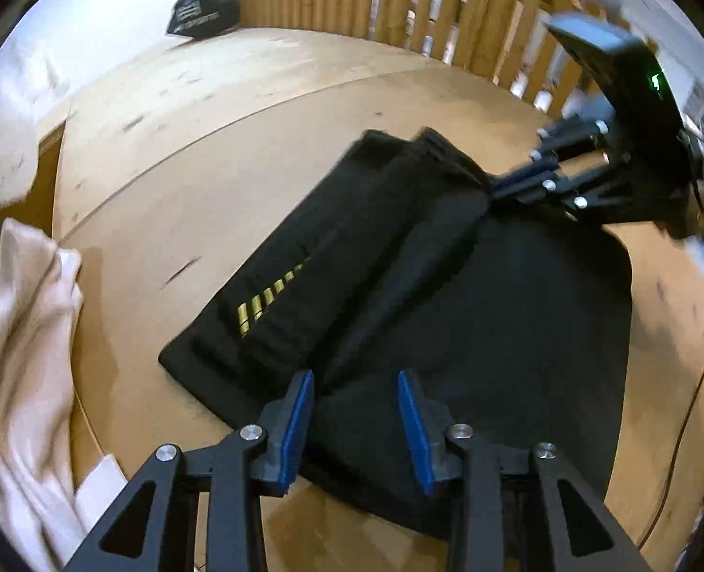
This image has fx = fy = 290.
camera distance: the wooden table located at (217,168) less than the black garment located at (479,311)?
no
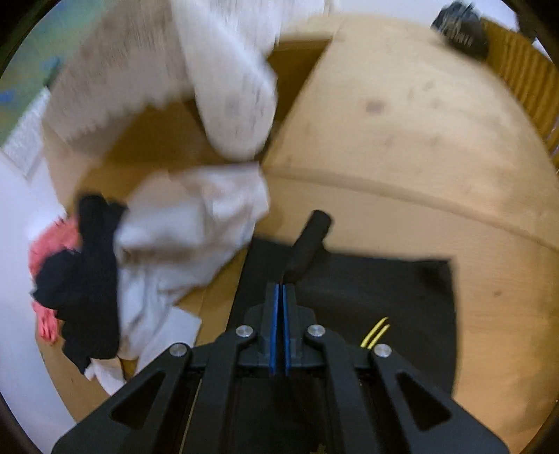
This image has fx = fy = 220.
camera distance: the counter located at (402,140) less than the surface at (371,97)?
yes
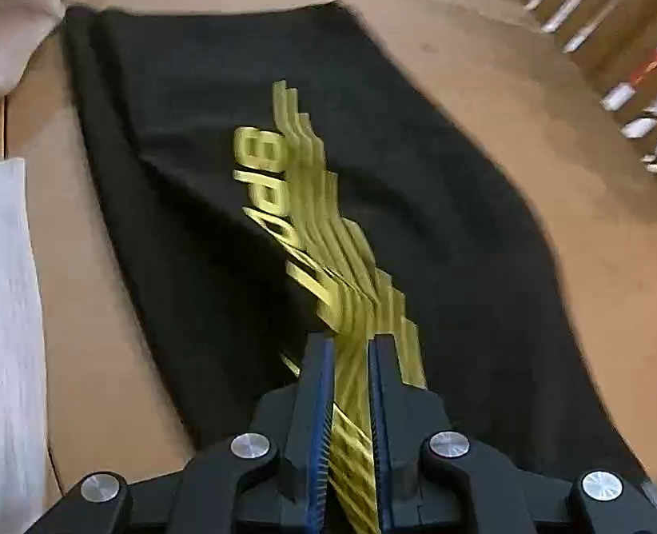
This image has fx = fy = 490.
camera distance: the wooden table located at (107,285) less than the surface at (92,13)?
yes
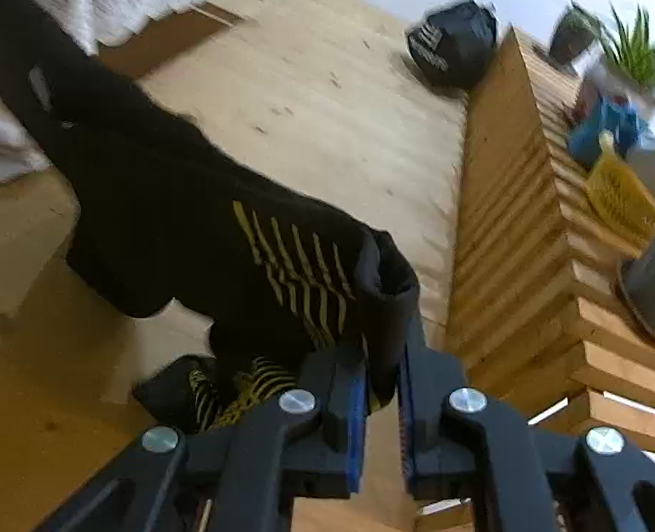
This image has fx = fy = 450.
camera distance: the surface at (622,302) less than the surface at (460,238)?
yes
